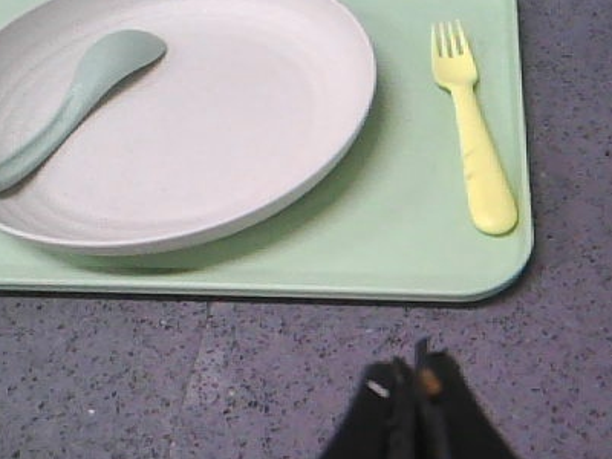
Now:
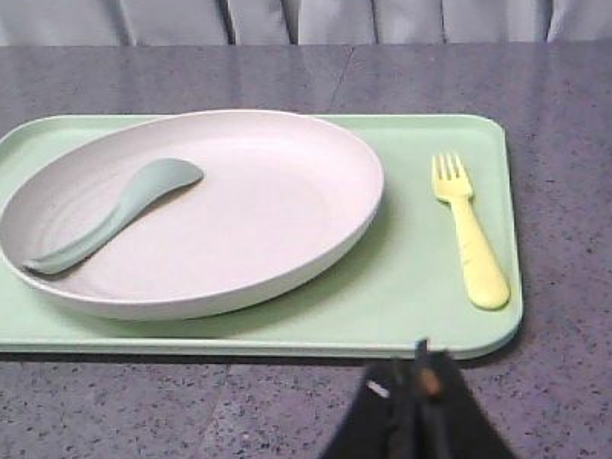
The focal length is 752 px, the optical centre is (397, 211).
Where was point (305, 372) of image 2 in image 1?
[293, 312]
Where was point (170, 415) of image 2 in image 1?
[148, 365]
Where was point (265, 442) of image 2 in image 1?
[252, 400]
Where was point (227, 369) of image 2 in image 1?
[207, 308]
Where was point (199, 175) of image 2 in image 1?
[162, 49]
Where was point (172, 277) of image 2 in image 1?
[140, 187]
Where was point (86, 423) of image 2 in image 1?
[57, 374]
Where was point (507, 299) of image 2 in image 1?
[514, 222]
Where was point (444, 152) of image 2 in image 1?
[445, 19]
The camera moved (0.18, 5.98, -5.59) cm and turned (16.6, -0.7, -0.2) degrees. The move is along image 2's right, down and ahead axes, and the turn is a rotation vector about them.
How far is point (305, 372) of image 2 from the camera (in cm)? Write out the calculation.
In image 1: (293, 312)
Lens distortion: small
Without the rotation = (293, 312) rotated by (-16.6, 0.7, 0.2) degrees = (293, 549)
Shift in y = 549 - 372 = 177 px
Pixels from centre = 549 - 211 = 338 px
Depth = (focal length × move down - pixels from centre × move ahead) / shift = (752 × 5.98 - 338 × (-5.59)) / 177 = (4496.96 - (-1889.42)) / 177 = 6386.38 / 177 = 36.1 cm
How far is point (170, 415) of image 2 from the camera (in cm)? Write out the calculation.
In image 1: (148, 365)
Lens distortion: small
Without the rotation = (148, 365) rotated by (-16.6, 0.7, 0.2) degrees = (130, 611)
Shift in y = 611 - 415 = 196 px
Pixels from centre = 611 - 211 = 400 px
Depth = (focal length × move down - pixels from centre × move ahead) / shift = (752 × 5.98 - 400 × (-5.59)) / 196 = (4496.96 - (-2236)) / 196 = 6732.96 / 196 = 34.4 cm
